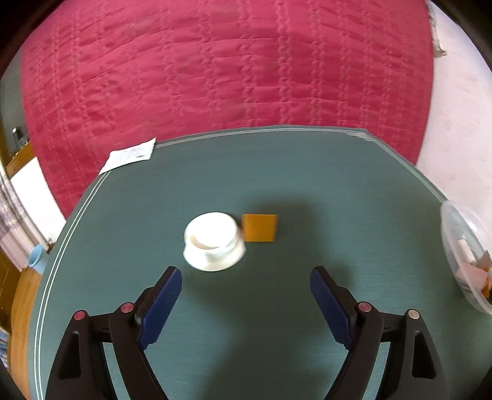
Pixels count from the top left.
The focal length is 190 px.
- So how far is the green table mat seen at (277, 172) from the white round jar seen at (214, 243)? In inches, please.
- About 6.9 inches.
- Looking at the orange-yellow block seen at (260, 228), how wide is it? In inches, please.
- About 1.3 inches.
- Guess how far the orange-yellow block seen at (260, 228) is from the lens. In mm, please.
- About 184 millimetres.
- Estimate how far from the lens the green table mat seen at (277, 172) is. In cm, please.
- About 29.7 centimetres.
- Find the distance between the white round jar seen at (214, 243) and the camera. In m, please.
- About 0.171 metres.
